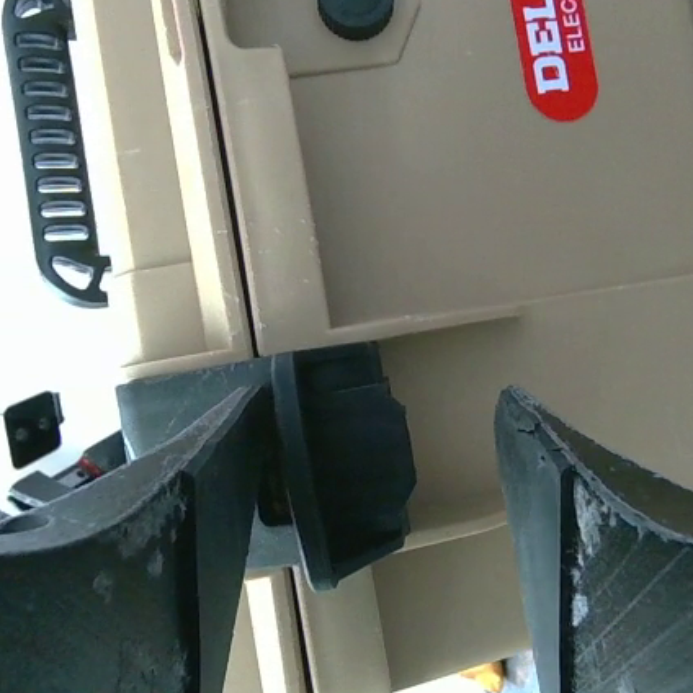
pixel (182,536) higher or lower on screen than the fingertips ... lower
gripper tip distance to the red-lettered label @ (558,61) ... 133 mm
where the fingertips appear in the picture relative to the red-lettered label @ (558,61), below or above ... below
